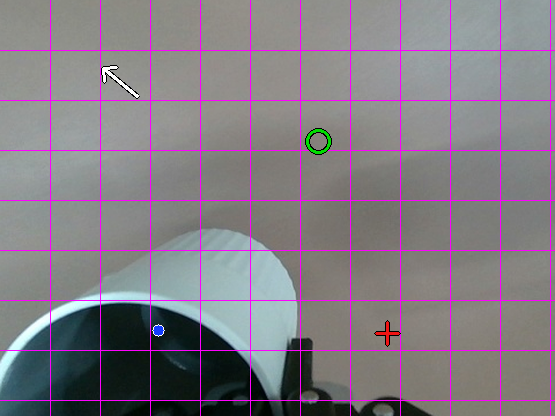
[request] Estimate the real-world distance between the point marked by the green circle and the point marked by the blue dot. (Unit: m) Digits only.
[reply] 0.159
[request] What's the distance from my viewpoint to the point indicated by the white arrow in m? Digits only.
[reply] 0.312
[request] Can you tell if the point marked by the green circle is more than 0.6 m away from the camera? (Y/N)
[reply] N
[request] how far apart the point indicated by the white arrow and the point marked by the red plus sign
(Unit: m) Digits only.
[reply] 0.275
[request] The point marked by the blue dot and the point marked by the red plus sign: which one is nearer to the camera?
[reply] point marked by the blue dot
